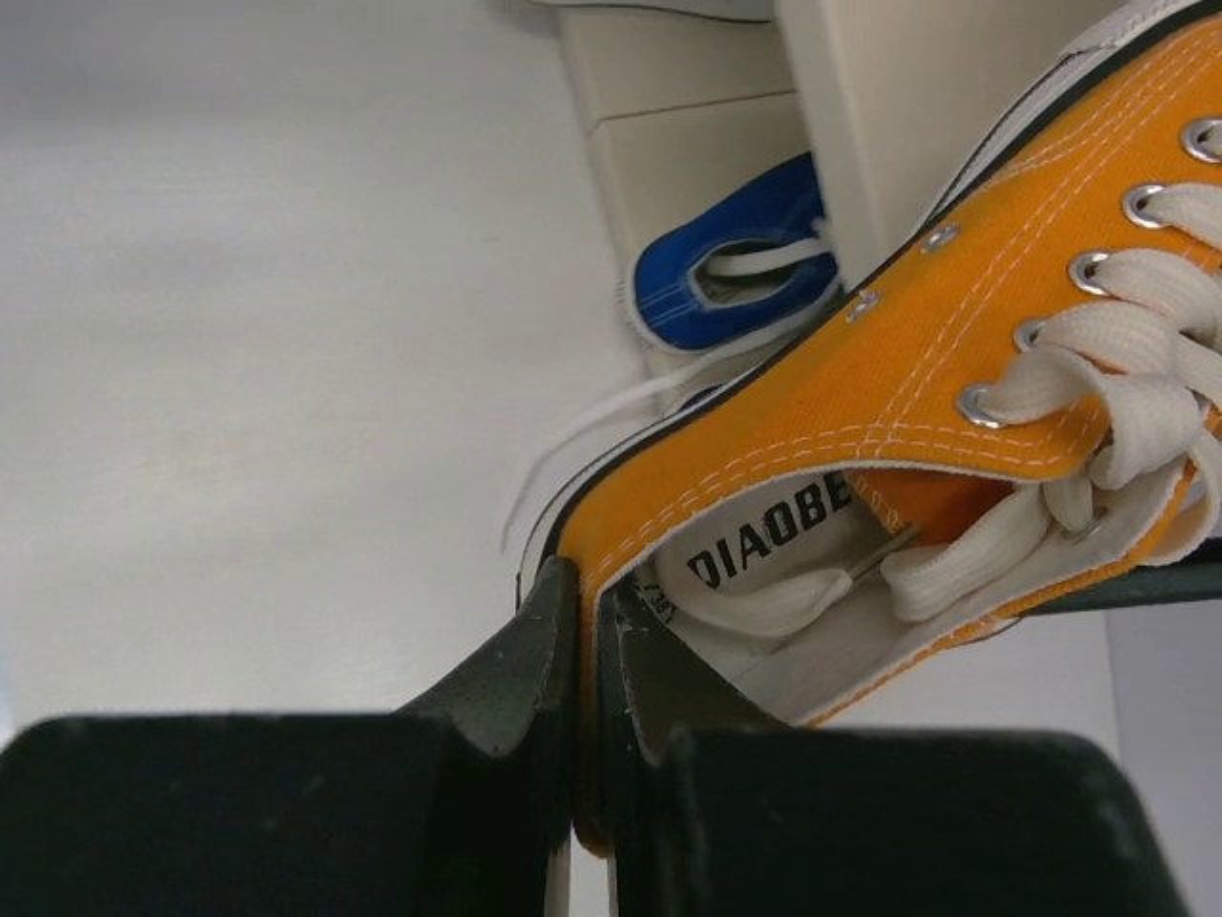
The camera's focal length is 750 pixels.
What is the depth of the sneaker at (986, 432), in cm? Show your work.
Real size: about 7.0 cm
Opposite edges: (862, 289), (1111, 576)
Size in the image = sqrt((1111 - 862)^2 + (576 - 289)^2) = 380 px
Depth = focal length * real size / size in the image = 750 * 7.0 / 380 = 13.8 cm
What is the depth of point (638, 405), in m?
0.457
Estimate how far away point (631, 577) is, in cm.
12.2
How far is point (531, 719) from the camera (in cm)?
6.9
